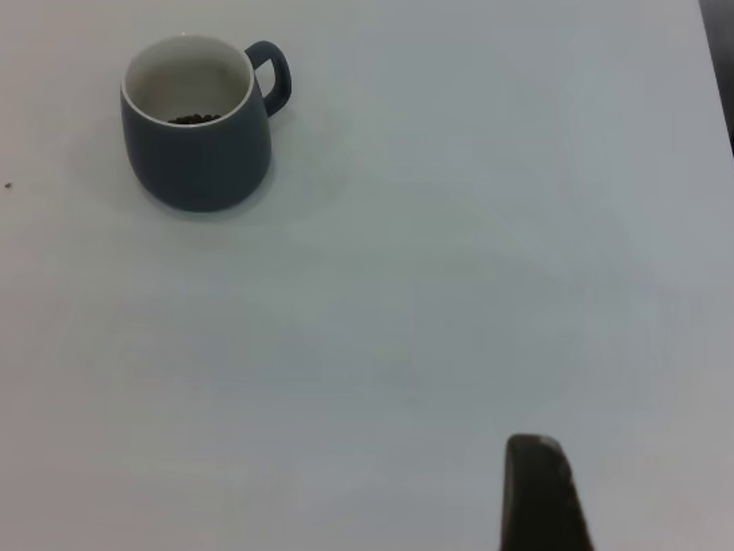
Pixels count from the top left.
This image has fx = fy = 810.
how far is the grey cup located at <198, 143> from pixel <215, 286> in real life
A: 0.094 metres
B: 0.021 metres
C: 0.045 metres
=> A
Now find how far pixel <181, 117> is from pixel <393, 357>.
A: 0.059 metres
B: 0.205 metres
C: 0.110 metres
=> B
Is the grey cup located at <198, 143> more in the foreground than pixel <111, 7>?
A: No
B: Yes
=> B
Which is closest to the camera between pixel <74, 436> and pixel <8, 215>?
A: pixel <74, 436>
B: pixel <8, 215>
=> A
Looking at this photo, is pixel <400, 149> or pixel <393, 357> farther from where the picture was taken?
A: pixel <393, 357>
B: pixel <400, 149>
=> B
